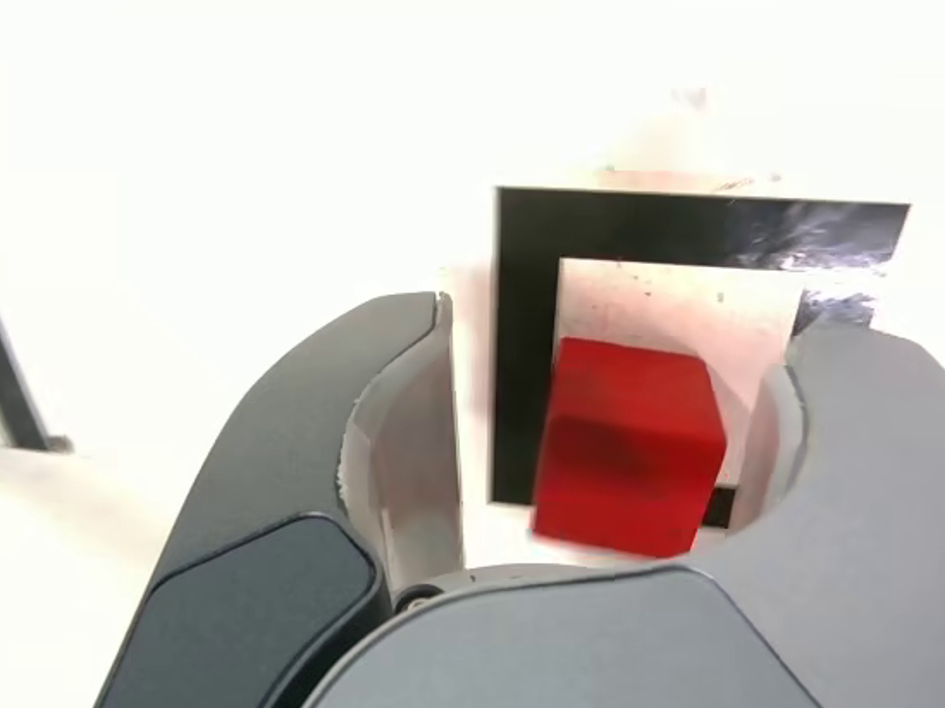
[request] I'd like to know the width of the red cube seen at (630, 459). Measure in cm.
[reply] 4.1cm
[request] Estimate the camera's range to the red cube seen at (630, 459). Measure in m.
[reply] 0.160m
